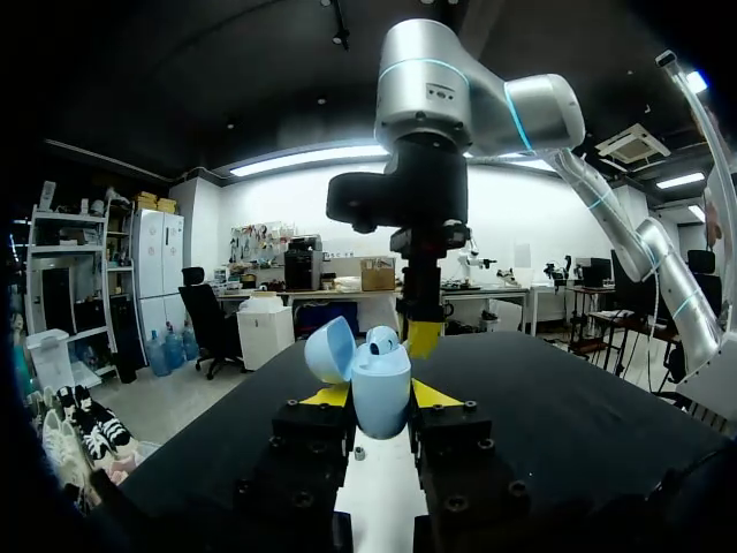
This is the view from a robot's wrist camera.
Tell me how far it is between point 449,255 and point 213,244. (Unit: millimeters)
approx 3518 millimeters

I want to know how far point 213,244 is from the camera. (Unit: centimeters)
I'd estimate 307.0 centimeters.

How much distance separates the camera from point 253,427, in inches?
It's 9.7 inches away.

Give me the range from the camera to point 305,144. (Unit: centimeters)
Point 305,144 sits about 263.3 centimeters away.

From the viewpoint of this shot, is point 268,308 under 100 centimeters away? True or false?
False.

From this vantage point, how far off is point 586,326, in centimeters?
246.9 centimeters.

